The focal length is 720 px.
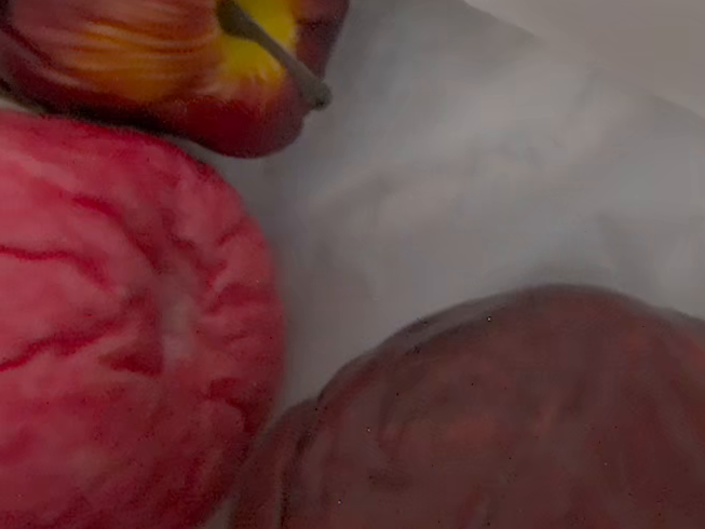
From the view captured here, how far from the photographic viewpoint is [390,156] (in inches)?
5.12

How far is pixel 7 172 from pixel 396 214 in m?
0.059

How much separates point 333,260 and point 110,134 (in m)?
0.042

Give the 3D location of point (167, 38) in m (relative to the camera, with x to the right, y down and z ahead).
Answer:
(-0.025, -0.030, 0.105)

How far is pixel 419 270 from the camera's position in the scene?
0.128 m

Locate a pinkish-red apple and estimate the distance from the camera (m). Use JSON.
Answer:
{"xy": [27, 340], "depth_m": 0.100}

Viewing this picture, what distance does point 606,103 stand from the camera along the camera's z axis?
120 millimetres

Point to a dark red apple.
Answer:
(531, 505)

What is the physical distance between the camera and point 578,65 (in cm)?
12.1

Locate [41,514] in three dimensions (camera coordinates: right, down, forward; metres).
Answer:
(-0.038, 0.029, 0.103)

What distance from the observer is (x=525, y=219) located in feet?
0.406

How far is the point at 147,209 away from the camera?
107mm

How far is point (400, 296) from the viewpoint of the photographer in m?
0.129

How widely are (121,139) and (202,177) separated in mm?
12

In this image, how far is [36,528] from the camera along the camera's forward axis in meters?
0.103
